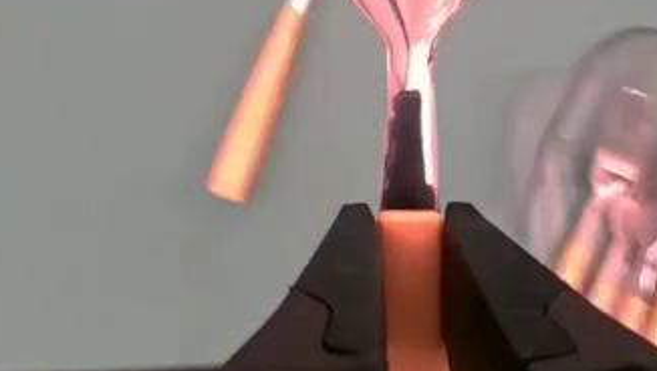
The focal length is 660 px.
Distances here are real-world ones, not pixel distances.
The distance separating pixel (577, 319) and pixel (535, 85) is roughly thirty-two centimetres.
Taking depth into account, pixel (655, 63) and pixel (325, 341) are thirty-seven centimetres apart.
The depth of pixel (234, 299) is thirty-eight centimetres.
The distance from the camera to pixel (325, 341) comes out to seven centimetres.
